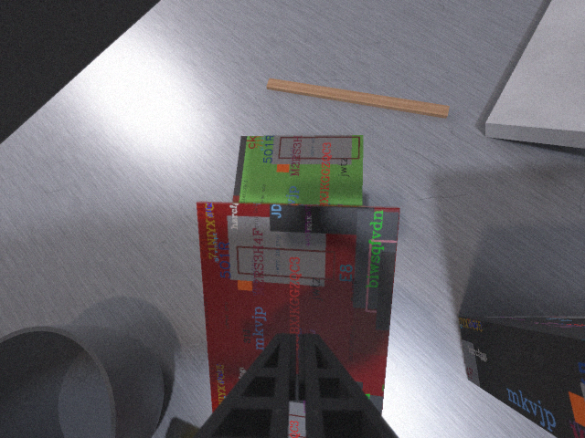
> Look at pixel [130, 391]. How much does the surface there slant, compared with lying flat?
88°
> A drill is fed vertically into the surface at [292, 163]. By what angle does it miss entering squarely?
0°
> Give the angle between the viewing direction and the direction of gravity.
17°
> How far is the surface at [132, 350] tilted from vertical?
9°
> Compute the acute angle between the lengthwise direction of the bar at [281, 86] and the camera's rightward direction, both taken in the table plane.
17°
